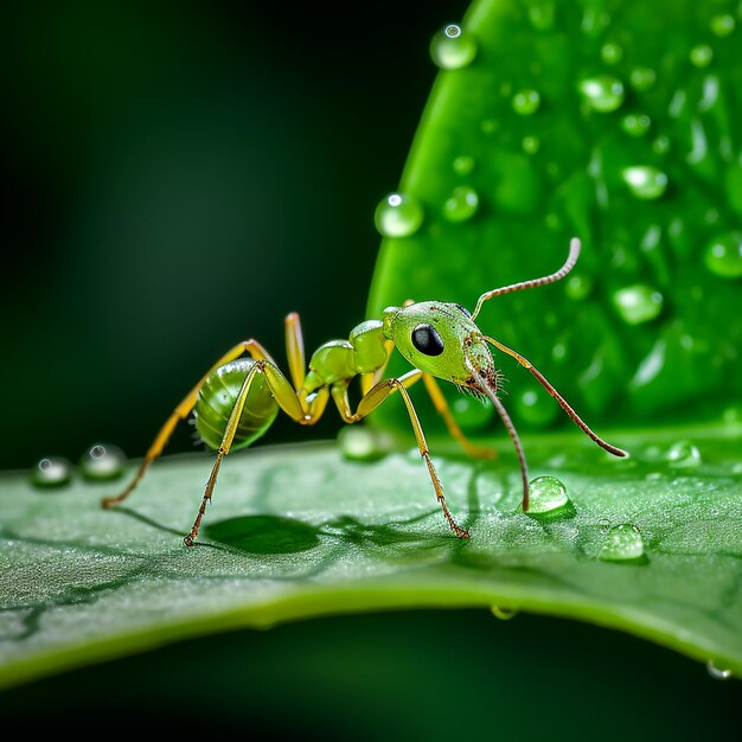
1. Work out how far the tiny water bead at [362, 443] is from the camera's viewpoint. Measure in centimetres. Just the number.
3.6
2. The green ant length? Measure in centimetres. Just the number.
1.4
